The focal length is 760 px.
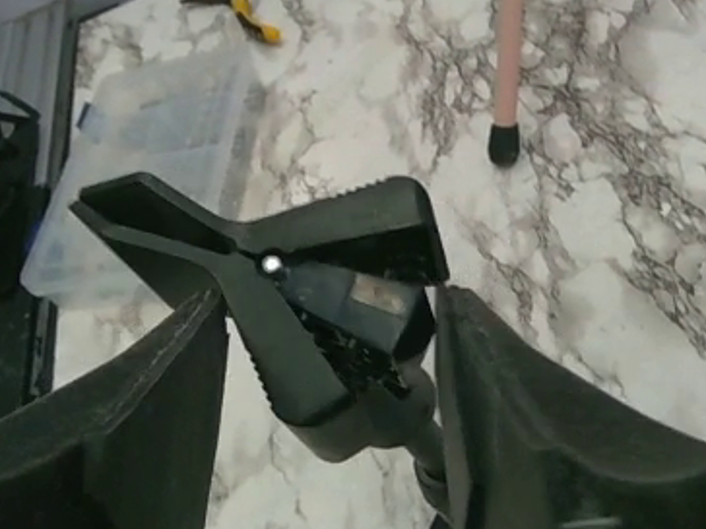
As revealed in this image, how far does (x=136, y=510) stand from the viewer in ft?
0.30

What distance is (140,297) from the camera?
524mm

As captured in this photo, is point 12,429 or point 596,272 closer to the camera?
point 12,429

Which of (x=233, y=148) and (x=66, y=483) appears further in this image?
(x=233, y=148)

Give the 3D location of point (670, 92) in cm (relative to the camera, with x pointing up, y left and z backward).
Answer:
(10.8, -19.8, -46.3)

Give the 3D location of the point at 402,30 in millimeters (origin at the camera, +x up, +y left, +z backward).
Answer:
(184, -39, -584)

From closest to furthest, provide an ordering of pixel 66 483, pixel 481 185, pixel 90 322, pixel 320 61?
pixel 66 483
pixel 481 185
pixel 90 322
pixel 320 61

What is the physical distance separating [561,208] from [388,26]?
23.3 centimetres

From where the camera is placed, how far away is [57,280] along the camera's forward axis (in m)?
0.51

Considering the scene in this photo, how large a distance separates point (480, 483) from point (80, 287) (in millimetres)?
452

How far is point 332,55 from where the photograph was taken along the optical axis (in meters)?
0.59

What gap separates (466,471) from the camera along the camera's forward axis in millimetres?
120

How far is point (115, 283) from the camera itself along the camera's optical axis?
1.679ft

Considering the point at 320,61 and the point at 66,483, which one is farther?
the point at 320,61

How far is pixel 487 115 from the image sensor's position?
19.87 inches

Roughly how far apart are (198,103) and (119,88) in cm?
8.7

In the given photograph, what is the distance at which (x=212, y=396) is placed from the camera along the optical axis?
0.430ft

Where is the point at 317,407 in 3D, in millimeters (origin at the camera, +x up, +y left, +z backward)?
(-29, 7, -155)

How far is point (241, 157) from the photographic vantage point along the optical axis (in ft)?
1.82

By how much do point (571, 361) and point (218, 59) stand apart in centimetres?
34.7

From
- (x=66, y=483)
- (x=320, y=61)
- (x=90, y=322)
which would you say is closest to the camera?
(x=66, y=483)

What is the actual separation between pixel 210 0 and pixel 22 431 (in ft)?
2.21

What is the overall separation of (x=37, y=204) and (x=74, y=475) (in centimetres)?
59.5
